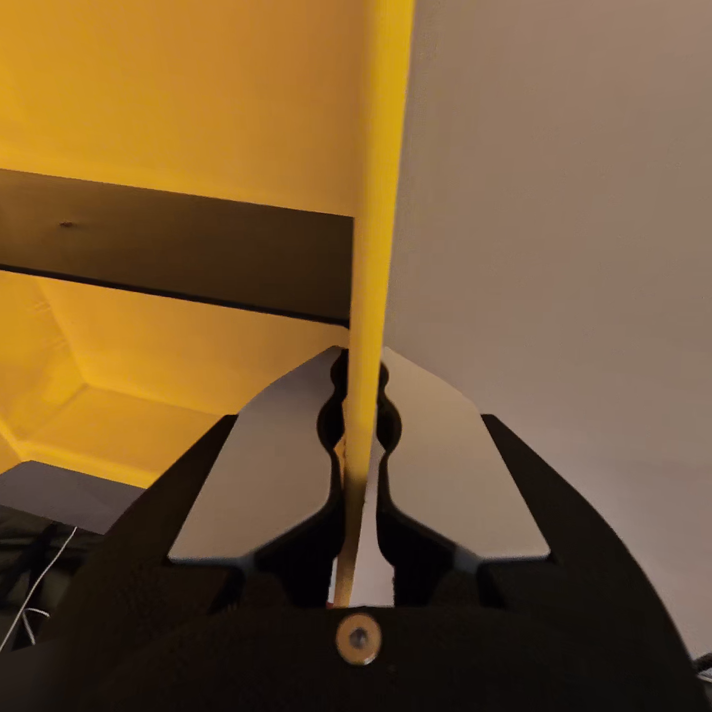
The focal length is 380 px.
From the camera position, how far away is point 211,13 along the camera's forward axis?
0.128 m

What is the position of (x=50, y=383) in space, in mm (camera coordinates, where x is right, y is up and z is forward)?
(-171, -16, 218)

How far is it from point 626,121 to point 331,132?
9.2cm

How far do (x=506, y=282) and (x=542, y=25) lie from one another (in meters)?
0.076

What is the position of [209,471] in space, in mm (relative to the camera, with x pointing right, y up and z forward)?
(-31, -25, 80)

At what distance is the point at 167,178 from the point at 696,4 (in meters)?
0.175

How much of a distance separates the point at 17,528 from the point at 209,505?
0.542 meters

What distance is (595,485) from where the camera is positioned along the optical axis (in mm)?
198

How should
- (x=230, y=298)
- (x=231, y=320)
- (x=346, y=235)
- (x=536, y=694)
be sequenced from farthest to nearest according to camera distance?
(x=231, y=320), (x=346, y=235), (x=230, y=298), (x=536, y=694)

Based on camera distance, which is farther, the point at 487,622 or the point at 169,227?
the point at 169,227

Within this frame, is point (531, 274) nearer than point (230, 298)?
No

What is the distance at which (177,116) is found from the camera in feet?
0.483

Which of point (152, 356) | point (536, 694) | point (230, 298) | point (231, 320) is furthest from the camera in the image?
point (152, 356)

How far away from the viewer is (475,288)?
0.155m

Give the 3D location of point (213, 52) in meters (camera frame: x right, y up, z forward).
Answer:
(-0.047, 0.101, 0.134)

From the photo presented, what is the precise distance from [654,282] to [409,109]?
106 millimetres

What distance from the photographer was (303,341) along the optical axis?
182 millimetres

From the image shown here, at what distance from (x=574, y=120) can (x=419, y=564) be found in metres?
0.133

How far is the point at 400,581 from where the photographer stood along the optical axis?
0.930 feet

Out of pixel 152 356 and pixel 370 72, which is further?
pixel 152 356

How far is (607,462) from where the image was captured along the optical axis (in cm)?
18.7

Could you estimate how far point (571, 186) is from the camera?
127mm

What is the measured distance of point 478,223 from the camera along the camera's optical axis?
14.1 cm
